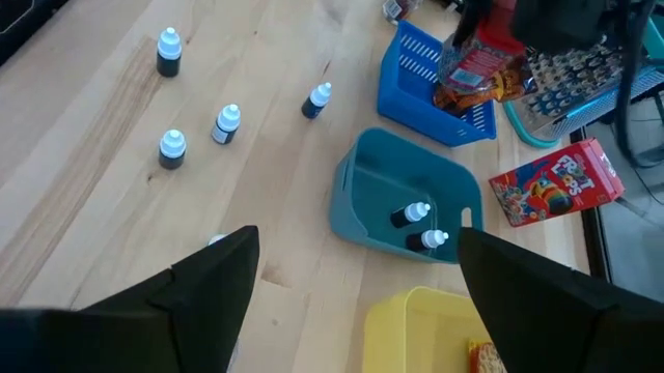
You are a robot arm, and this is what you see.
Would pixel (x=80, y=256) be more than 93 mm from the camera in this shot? yes
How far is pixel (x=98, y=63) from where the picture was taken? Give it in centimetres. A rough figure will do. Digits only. 28
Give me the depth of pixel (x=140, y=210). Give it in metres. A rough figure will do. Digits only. 0.26
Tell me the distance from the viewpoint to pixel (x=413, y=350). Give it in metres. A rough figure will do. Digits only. 0.32
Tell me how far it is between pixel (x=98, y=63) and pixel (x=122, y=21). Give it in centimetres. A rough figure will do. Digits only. 5
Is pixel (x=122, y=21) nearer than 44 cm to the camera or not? yes
